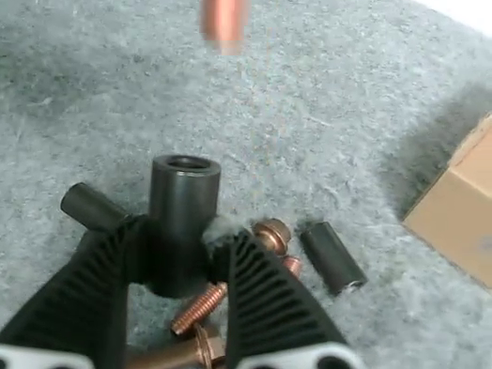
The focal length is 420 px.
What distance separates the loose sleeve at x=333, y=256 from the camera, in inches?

Maybe 8.2 in.

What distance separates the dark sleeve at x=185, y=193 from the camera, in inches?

Maybe 4.2 in.

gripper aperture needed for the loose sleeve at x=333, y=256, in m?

0.019 m, roughly.

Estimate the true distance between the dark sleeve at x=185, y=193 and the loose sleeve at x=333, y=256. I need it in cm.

Looks like 12.8 cm.

